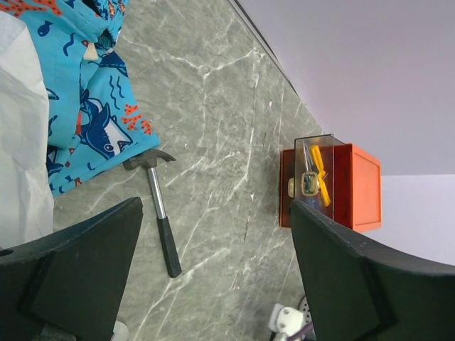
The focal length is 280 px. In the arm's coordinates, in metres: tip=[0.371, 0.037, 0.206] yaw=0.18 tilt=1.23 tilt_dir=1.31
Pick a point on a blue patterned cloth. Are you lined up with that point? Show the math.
Blue patterned cloth: at (98, 128)
Where the gripper would land if lowered straight down: (70, 206)
Offset right in the picture ~ 0.018 m
Offset up in the picture ~ 0.081 m
Picture right, in the arm's axes = (cos(yaw), sin(yaw)) = (cos(0.18), sin(0.18)) = (0.984, 0.179)
Picture up, in the arm's axes = (-sin(yaw), cos(yaw)) = (-0.179, 0.984)
Move = offset right * picture right + offset up * picture up = 0.018 * (0.984, 0.179) + 0.081 * (-0.179, 0.984) = (0.003, 0.083) m
Target = tip + move = (0.371, 0.037) + (0.003, 0.083) = (0.374, 0.120) m
Length of the move = sqrt(0.003**2 + 0.083**2) = 0.083 m
Lined up (within 0.02 m)? 0.083 >= 0.02, so no
